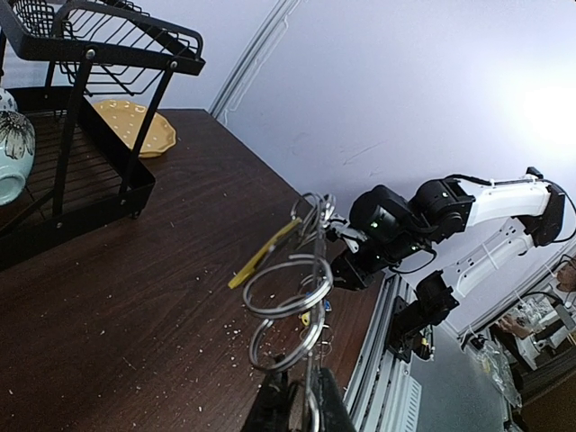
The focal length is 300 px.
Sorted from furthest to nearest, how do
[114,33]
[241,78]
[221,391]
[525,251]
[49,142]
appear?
[241,78] → [525,251] → [114,33] → [49,142] → [221,391]

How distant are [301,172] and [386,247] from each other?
451mm

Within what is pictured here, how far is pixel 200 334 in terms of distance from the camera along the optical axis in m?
0.34

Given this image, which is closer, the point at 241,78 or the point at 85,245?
the point at 85,245

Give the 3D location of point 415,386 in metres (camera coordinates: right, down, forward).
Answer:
(0.228, 0.310, 0.497)

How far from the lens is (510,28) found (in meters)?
0.51

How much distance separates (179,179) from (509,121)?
0.76m

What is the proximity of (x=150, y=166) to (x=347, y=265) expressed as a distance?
38.9 cm

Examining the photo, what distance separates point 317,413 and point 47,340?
299mm

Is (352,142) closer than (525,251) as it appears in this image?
No

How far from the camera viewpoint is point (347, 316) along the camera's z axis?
1.783ft

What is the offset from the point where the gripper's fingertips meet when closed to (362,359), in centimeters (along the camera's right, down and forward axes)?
(11.1, 17.7, 38.4)

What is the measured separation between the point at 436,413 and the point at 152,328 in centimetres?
52.8

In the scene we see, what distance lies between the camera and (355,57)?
69.0 cm

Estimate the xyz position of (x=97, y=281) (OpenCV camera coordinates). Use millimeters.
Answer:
(-232, 65, 297)

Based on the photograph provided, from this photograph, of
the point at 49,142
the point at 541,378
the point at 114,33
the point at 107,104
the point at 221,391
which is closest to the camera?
the point at 221,391

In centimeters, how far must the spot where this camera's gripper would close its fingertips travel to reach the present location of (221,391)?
26.2

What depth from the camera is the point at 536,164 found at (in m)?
0.58

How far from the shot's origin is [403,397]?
1.505 feet

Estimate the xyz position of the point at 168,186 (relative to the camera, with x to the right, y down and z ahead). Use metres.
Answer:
(-0.225, -0.068, 0.496)

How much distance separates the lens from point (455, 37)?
0.57 m

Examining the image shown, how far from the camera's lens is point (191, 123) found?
71.6cm

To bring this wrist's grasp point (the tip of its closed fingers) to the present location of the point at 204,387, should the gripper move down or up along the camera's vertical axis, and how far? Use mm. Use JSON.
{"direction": "down", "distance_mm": 127}

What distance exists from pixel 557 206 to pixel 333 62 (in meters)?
0.62

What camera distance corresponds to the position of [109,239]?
1.136 ft

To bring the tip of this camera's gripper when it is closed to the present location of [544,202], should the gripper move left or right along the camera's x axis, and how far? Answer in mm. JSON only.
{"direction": "right", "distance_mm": 416}

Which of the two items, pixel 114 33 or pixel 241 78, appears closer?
pixel 114 33
